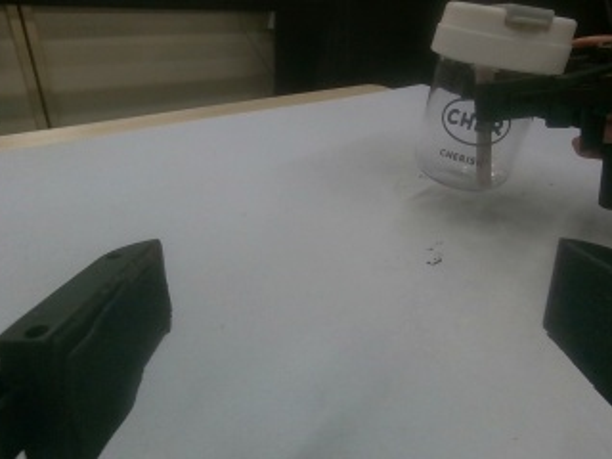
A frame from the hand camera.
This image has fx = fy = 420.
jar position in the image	[475, 123]
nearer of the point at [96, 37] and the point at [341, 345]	the point at [341, 345]
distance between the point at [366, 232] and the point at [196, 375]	15.3 centimetres
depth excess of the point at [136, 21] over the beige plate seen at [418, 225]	no beige plate visible
